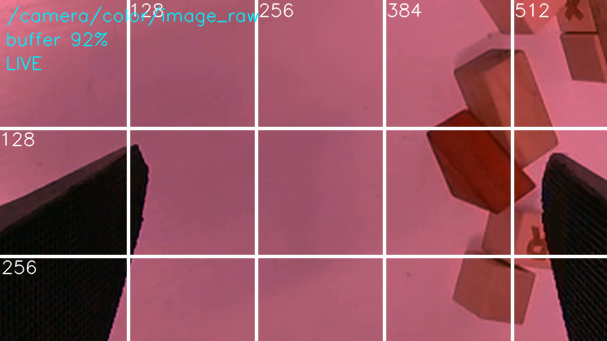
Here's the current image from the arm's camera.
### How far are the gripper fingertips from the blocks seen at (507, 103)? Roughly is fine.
23cm

